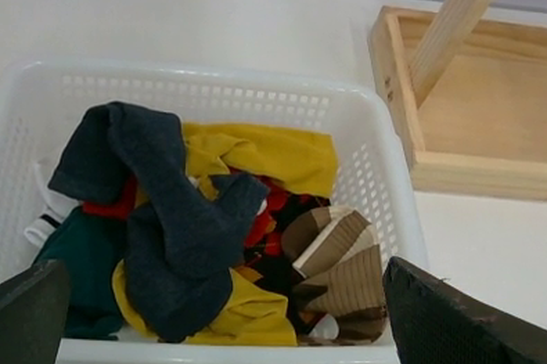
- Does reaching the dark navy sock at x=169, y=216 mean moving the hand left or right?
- Looks like left.
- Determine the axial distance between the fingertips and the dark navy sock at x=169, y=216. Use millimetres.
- 172 millimetres along the approach axis.
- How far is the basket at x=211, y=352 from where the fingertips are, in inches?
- Around 8.8 inches, I'd say.
